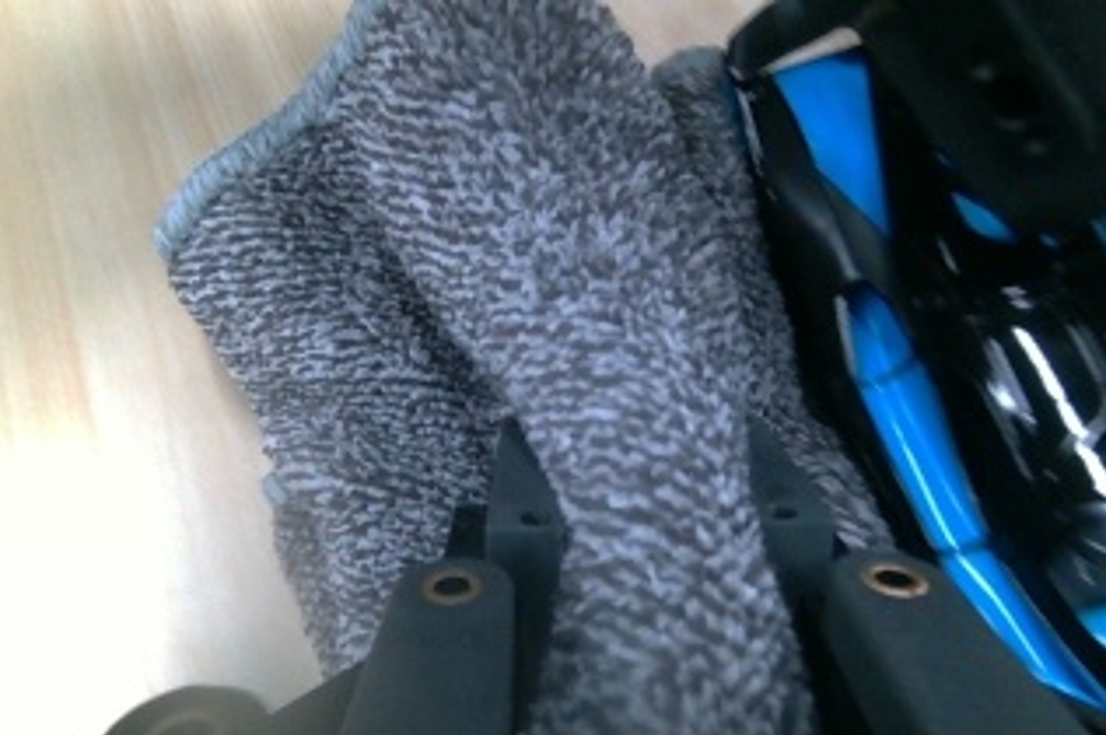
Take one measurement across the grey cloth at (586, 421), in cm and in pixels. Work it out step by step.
Physical span ≈ 7.7 cm
Edges: (277, 535), (789, 347)
Span in pixels = √((789 − 277)² + (535 − 347)²) = 545 px
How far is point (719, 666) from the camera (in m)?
0.07
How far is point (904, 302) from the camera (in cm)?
10.4
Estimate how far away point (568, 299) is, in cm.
8.5
